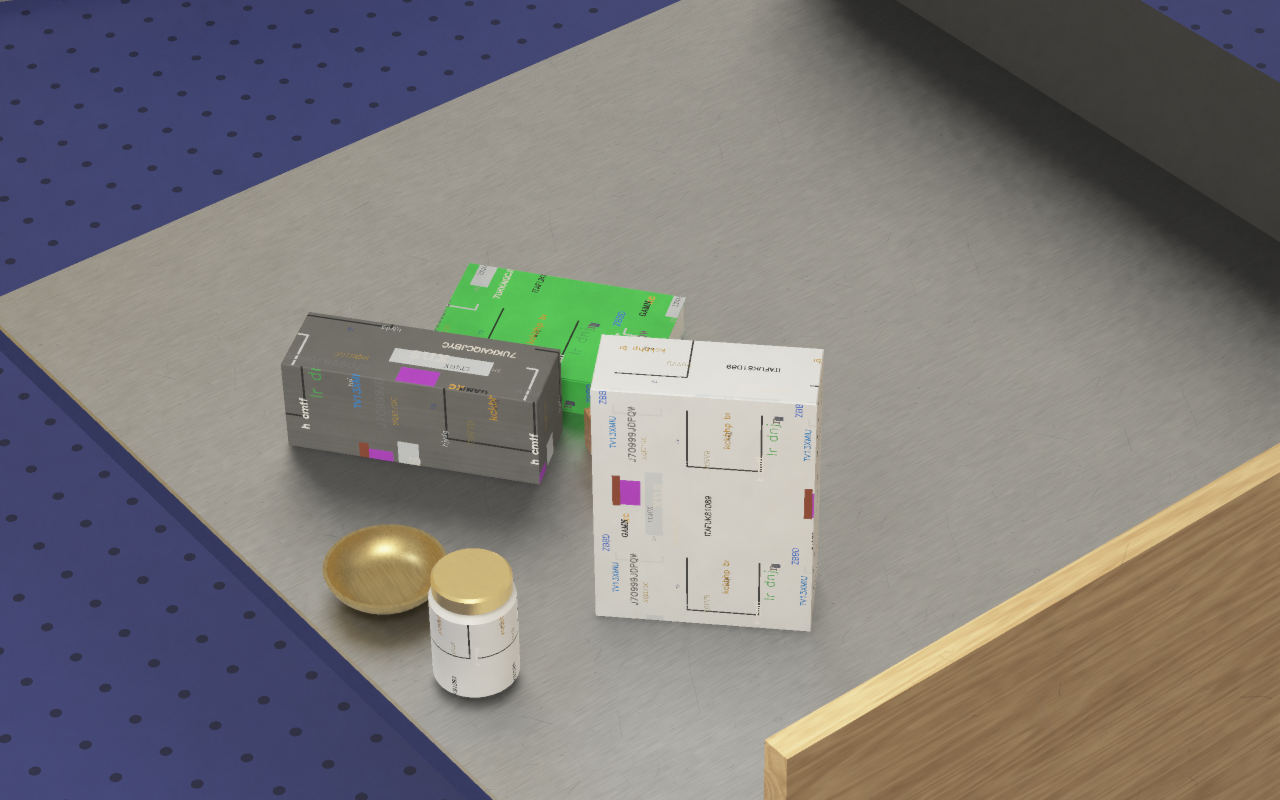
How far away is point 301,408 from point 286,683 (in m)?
0.802

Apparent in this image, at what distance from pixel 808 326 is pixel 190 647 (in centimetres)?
92.9

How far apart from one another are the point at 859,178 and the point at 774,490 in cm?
58.6

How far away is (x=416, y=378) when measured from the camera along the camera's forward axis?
8.357 ft

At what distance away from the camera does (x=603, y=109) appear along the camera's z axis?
2968 millimetres

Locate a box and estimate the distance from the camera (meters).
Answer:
(706,481), 2.366 meters

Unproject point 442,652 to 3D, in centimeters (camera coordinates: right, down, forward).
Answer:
(-13.9, 17.7, 237.1)

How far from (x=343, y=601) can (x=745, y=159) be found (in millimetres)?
656

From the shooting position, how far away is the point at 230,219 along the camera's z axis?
284.6 centimetres

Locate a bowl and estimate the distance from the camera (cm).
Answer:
(382, 568), 249.7 cm

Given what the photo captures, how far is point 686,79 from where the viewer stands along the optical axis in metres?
3.004

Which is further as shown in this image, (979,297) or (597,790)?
(979,297)

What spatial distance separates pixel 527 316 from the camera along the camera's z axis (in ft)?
8.809

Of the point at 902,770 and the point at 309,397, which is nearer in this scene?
the point at 902,770

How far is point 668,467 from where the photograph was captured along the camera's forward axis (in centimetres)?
236.2

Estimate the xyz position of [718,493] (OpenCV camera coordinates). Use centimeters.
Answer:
(5.5, 6.6, 237.1)

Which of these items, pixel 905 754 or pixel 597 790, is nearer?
pixel 905 754

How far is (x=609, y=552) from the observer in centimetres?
241.9

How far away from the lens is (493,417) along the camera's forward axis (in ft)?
8.343
